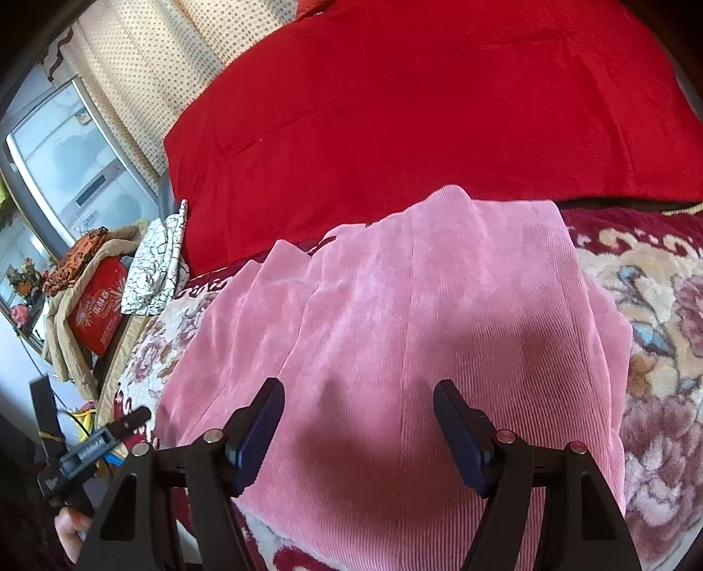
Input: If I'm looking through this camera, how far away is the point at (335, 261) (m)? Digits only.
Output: 0.260
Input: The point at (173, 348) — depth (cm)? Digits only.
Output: 43.0
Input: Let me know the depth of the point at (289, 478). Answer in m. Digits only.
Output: 0.123
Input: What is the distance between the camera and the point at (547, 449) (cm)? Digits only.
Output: 6.5
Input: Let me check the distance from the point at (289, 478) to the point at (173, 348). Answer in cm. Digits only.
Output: 44.1
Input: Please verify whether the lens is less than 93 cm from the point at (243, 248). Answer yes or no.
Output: Yes.
